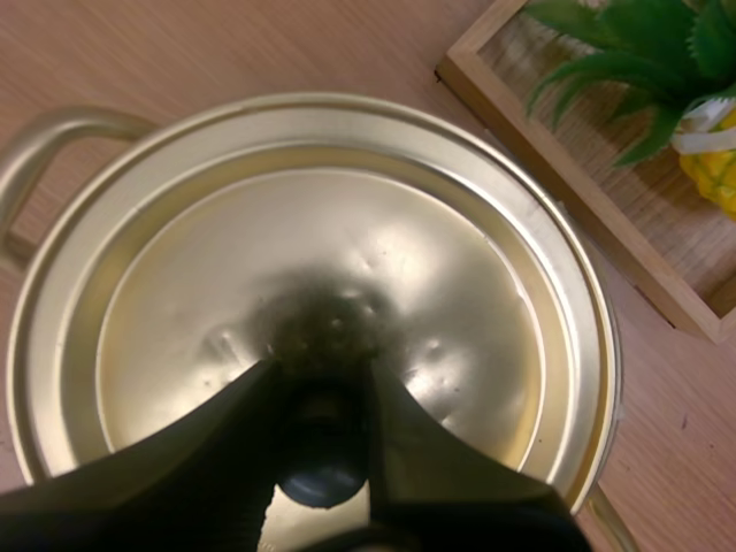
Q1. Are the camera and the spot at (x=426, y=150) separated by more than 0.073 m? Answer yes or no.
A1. Yes.

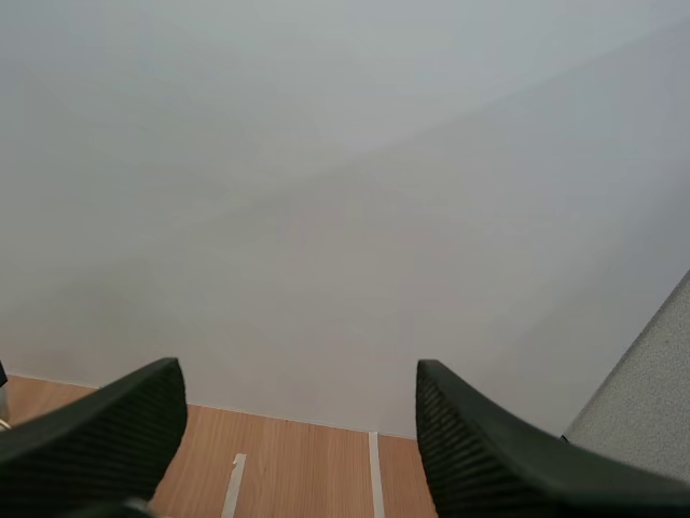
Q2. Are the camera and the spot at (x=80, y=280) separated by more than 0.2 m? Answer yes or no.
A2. Yes.

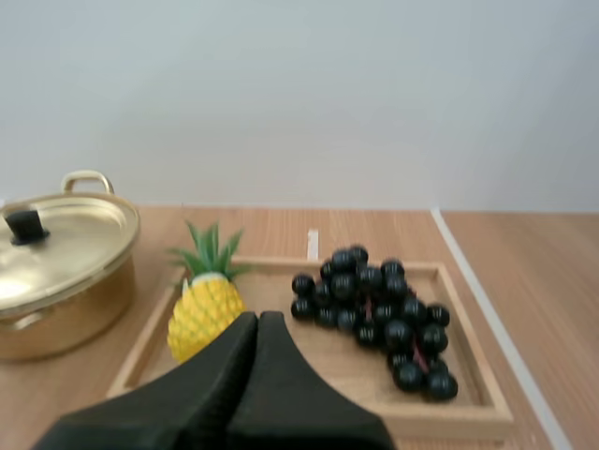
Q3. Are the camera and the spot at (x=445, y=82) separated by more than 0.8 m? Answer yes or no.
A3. No.

